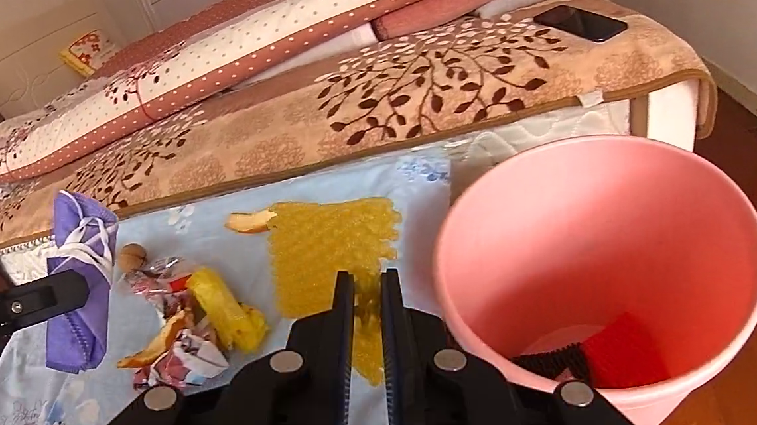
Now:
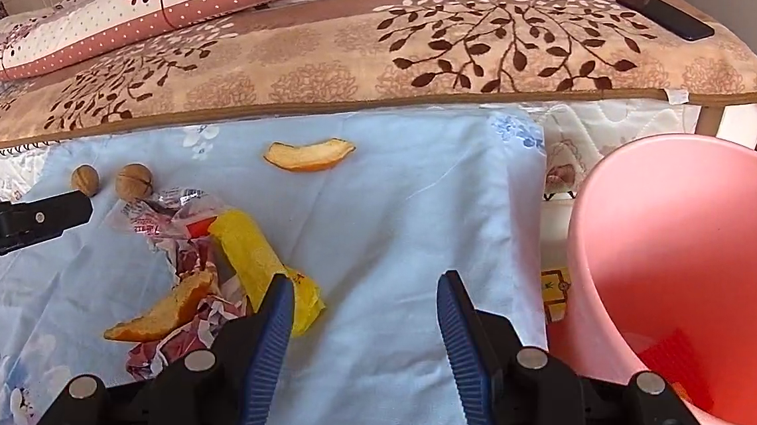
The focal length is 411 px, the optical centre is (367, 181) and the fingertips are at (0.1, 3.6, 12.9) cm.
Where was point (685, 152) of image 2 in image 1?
[572, 154]
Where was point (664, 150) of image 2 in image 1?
[548, 156]
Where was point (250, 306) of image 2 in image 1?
[217, 335]
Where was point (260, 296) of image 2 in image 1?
[222, 327]
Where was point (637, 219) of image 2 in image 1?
[540, 223]
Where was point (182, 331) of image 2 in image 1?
[167, 354]
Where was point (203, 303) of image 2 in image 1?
[179, 333]
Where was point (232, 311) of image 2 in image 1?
[202, 337]
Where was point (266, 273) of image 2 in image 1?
[223, 309]
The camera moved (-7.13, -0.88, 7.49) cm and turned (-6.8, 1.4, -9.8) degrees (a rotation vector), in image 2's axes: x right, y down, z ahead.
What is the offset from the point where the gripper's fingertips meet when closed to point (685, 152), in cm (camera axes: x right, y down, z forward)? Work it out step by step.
In image 1: (572, 154)
Lens distortion: too large to triangulate
Depth ~ 22.9 cm
Right of the camera ~ 22.9 cm
Down from the camera ~ -2.1 cm
Offset = (right, down, depth) - fingertips = (22.9, -2.1, 22.9) - (0.1, 3.6, 12.9) = (22.8, -5.7, 10.0) cm
Between the fingers? no
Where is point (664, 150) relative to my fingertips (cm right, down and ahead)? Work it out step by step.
In image 1: (548, 156)
Lens distortion: too large to triangulate
Depth ~ 23.3 cm
Right of the camera ~ 20.9 cm
Down from the camera ~ -2.2 cm
Offset = (right, down, depth) - fingertips = (20.9, -2.2, 23.3) - (0.1, 3.6, 12.9) = (20.8, -5.8, 10.4) cm
Between the fingers? no
